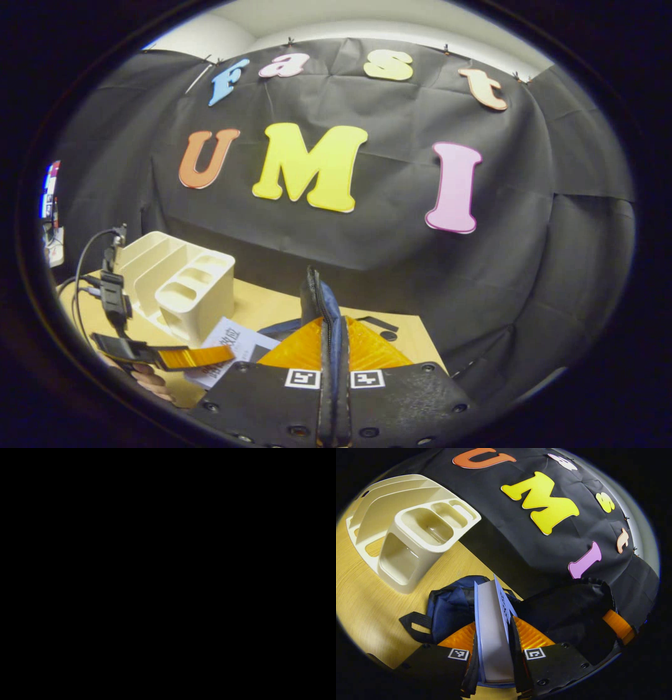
<question>Please determine whether the spot at pixel x=570, y=565 is closer to the camera than the spot at pixel x=521, y=505. Reply YES or NO.</question>
<answer>NO.</answer>
<question>Of the two, the spot at pixel x=511, y=544 and the spot at pixel x=411, y=614, which one is farther back?</question>
<answer>The spot at pixel x=511, y=544.</answer>
<question>Which is farther from the spot the photo was taken from, the spot at pixel x=485, y=659 or the spot at pixel x=481, y=553?</question>
<answer>The spot at pixel x=481, y=553.</answer>
<question>How far does the spot at pixel x=520, y=524 lie from the point of view of this shot, in cm?</question>
<answer>46.0 centimetres.</answer>
<question>How distant is the spot at pixel x=485, y=659 from the spot at pixel x=520, y=524, in cm?</question>
<answer>52.8 centimetres.</answer>
<question>What is the direct line distance between the spot at pixel x=481, y=553 and the spot at pixel x=521, y=505, in cm?</question>
<answer>32.8 centimetres.</answer>
